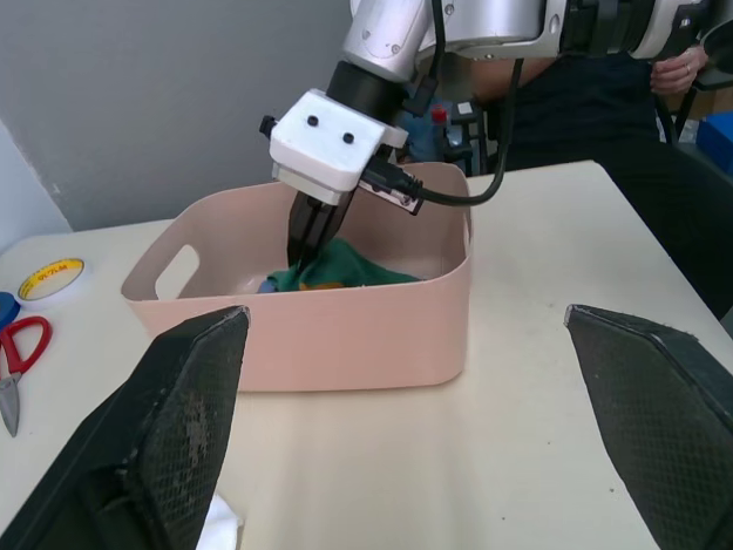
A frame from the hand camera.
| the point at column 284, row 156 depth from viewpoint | 9.0 inches |
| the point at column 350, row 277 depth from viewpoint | 14.9 inches |
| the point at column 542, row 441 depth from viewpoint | 11.6 inches |
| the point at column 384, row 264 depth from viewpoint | 17.3 inches |
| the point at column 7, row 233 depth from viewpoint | 27.8 inches |
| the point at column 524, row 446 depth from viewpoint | 11.6 inches |
